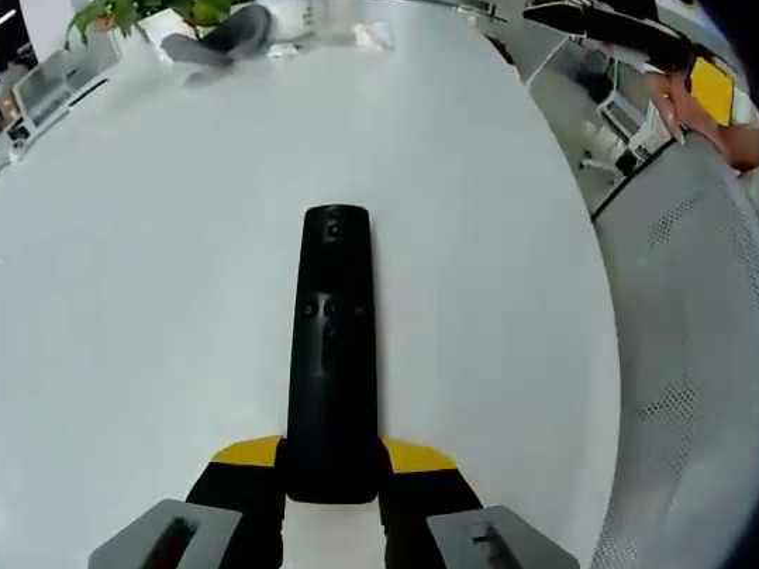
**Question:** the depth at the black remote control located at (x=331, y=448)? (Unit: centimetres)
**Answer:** 9.9cm

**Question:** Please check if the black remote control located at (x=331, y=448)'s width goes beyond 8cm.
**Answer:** Nope

